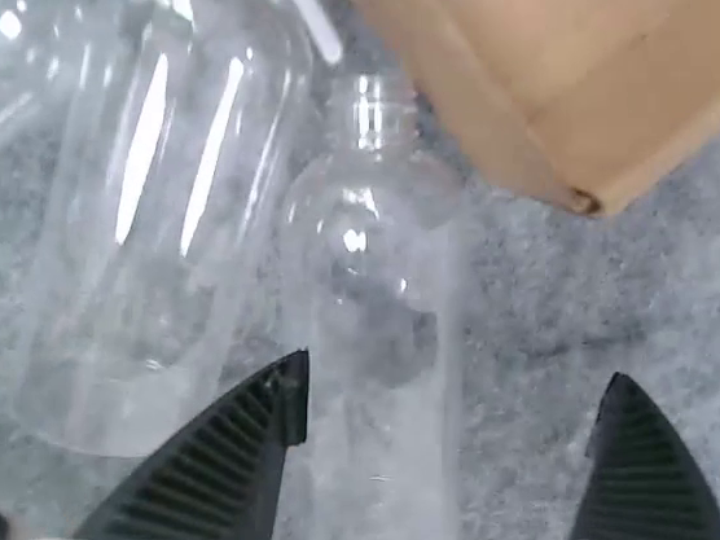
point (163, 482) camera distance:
92 mm
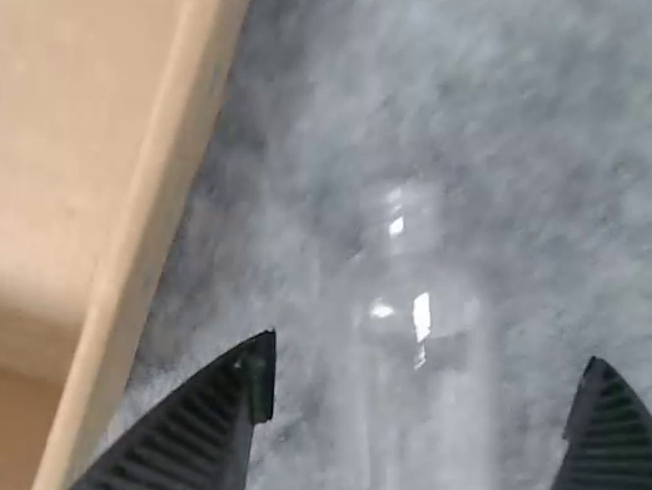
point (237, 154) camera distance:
155 mm
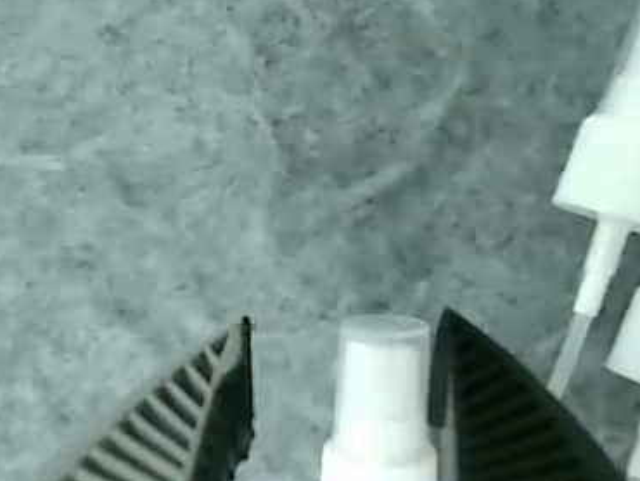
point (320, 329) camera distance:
154 mm
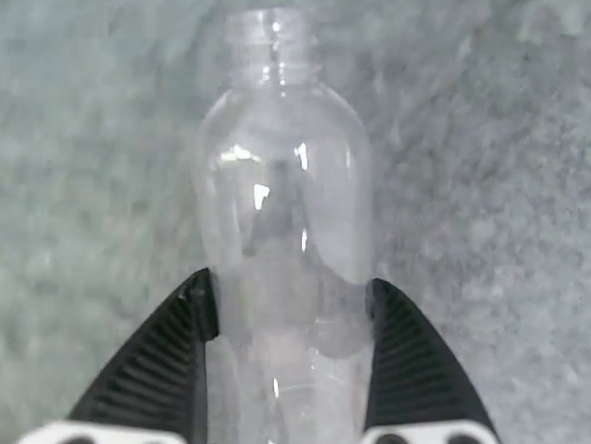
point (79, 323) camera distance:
169 mm
